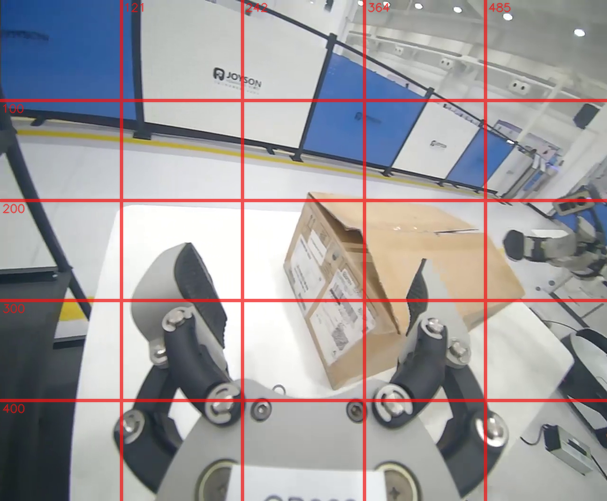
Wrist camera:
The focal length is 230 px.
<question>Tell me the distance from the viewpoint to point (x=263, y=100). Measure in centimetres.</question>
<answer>204.1</answer>
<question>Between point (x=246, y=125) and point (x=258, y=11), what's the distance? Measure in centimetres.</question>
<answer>84.2</answer>
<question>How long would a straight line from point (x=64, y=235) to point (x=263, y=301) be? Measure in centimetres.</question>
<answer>128.7</answer>
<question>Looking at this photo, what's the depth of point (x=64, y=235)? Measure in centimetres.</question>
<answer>101.7</answer>
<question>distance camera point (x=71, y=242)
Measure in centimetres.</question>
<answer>100.4</answer>
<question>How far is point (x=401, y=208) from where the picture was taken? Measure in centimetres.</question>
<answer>41.2</answer>
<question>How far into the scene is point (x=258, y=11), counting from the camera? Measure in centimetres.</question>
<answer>158.8</answer>
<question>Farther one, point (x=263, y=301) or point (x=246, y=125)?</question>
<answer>point (x=246, y=125)</answer>
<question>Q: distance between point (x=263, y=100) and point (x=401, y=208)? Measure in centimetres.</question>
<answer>216.6</answer>
